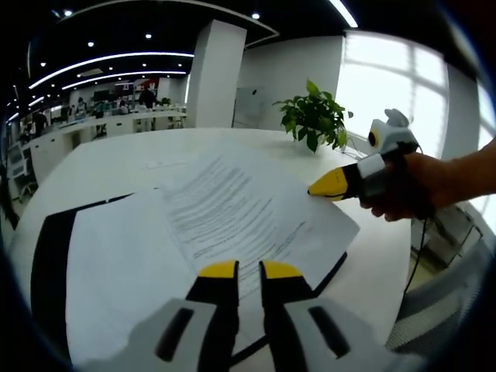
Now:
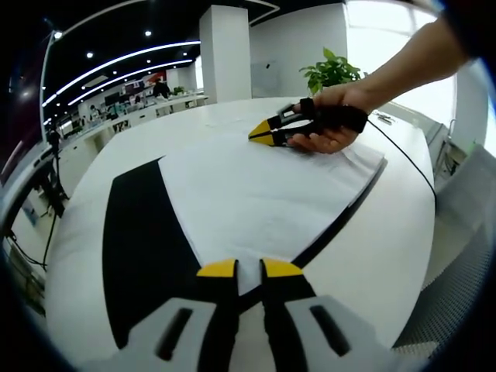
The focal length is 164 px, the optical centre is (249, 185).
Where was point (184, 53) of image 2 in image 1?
[179, 64]
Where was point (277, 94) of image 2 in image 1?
[256, 126]
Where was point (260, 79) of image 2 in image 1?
[244, 105]
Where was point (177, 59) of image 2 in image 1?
[171, 68]
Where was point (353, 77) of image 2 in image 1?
[334, 117]
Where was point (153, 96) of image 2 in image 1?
[138, 102]
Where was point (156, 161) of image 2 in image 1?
[75, 211]
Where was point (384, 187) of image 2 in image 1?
hidden
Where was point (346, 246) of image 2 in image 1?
out of view
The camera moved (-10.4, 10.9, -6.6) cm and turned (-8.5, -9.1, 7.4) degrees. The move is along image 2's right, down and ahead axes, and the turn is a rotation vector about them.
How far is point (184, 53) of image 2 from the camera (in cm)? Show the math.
Match in image 1: (179, 64)
Lens distortion: too large to triangulate
Depth ≈ 450.4 cm
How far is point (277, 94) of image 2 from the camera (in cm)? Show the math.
Match in image 1: (256, 126)
Lens distortion: too large to triangulate
Depth ≈ 295.9 cm
